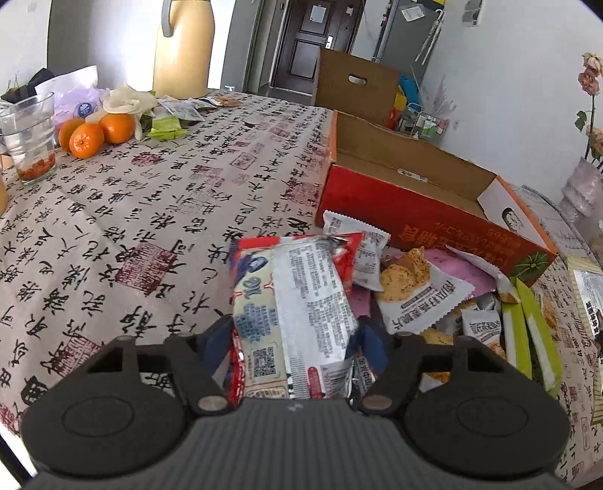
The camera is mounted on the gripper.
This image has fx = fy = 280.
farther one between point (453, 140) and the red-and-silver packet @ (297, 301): point (453, 140)
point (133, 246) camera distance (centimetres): 21.2
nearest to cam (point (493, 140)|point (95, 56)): point (493, 140)
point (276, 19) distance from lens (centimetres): 310.3
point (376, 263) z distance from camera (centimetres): 20.3
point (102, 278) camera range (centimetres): 18.0
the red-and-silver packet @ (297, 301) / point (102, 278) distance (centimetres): 15.5
